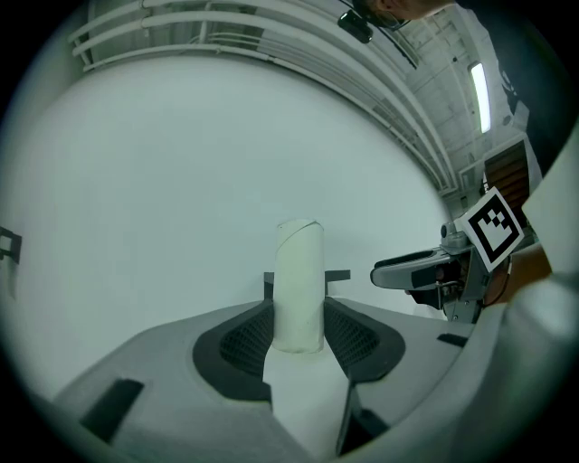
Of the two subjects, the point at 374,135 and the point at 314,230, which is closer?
the point at 314,230

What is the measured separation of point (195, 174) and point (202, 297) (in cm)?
28.5

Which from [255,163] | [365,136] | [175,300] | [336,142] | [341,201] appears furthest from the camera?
[365,136]

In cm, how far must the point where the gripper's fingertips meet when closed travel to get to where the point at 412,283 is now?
12.3

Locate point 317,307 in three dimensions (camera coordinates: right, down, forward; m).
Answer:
(0.020, 0.060, 0.099)

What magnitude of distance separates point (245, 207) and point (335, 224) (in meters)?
0.27

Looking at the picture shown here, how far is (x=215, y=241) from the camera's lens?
0.27 metres

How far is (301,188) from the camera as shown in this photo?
402 mm

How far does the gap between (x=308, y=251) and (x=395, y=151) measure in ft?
5.73

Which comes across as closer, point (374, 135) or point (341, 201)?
point (341, 201)

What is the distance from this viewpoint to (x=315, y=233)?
0.383ft

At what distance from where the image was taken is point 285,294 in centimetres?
10.1

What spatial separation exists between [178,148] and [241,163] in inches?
7.24

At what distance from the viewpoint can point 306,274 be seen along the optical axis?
10.3cm

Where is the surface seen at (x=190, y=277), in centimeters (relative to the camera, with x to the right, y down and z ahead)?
(-20.3, 9.1, 22.7)

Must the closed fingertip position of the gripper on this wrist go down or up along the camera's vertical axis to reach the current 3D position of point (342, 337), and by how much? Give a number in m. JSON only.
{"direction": "down", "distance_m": 0.020}

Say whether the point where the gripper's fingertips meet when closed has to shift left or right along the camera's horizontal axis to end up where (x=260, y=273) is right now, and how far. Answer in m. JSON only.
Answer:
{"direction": "left", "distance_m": 0.079}

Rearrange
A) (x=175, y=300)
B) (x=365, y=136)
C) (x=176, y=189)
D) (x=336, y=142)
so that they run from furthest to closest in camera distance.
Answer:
(x=365, y=136) > (x=336, y=142) > (x=176, y=189) > (x=175, y=300)

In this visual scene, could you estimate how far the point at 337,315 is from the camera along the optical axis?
0.09 meters

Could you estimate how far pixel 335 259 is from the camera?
38.2 centimetres

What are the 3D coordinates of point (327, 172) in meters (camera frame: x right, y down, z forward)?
(0.132, -0.221, 0.479)

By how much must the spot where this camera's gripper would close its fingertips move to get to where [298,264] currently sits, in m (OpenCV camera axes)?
(-0.004, -0.027, -0.005)

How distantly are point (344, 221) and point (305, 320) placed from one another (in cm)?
39.9

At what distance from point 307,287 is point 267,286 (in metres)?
0.22

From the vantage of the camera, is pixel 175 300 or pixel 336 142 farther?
pixel 336 142

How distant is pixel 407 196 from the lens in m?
0.85

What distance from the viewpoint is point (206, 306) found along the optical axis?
8.87 inches
